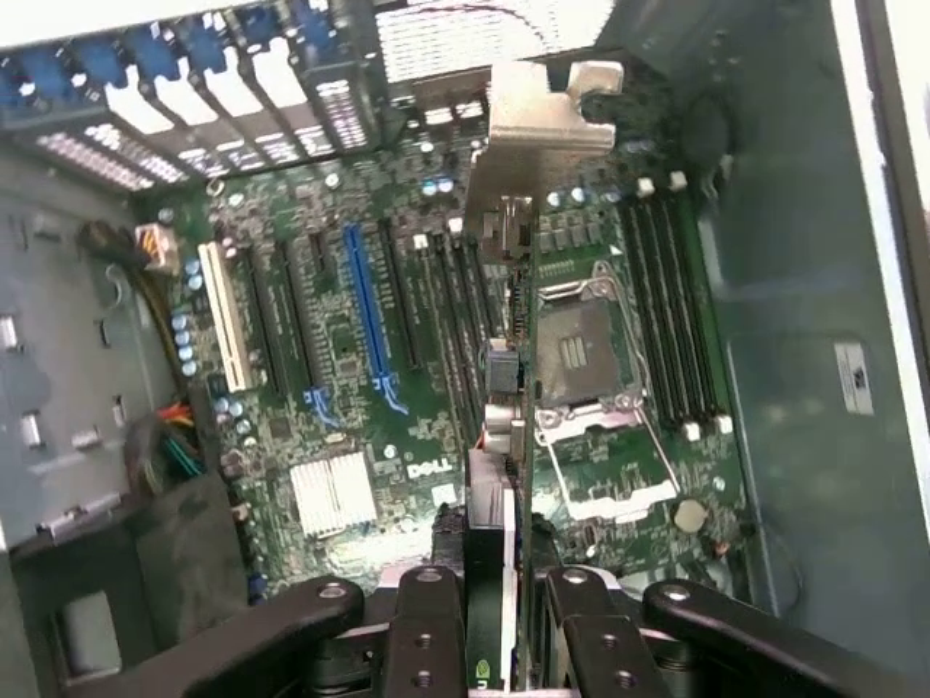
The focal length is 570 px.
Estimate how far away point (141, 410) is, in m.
0.299
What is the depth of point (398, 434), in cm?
34.3
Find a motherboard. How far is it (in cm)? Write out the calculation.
Location: (337, 301)
Opposite edges: (211, 422), (707, 299)
Size in pixels = sqrt((707 - 211)**2 + (422 - 299)**2) = 511 px
Real size ~ 30.6 cm
Distance = focal length * real size / size in pixels = 570 * 30.6 / 511 = 34.1 cm
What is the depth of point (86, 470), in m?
0.245
